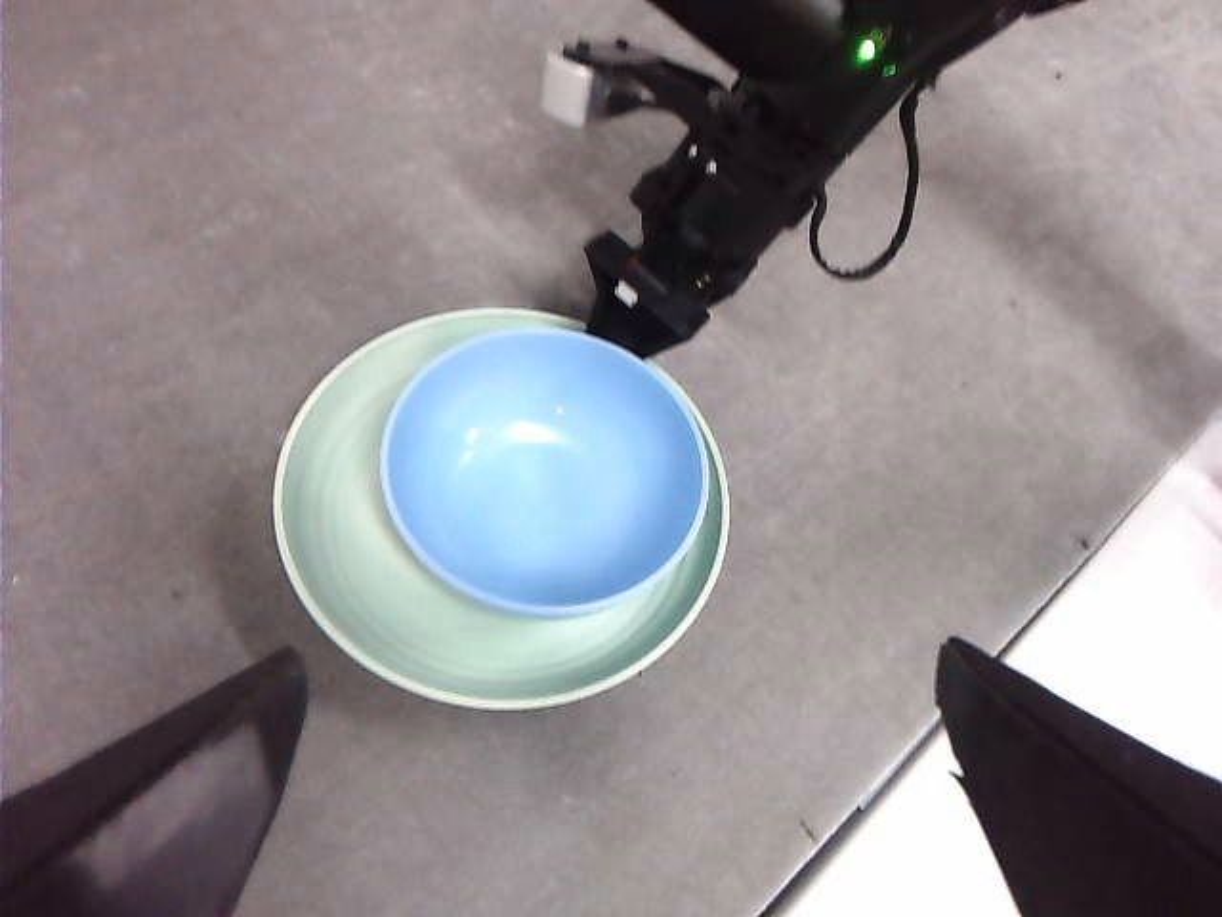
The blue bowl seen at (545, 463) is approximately 5.3 inches in width.
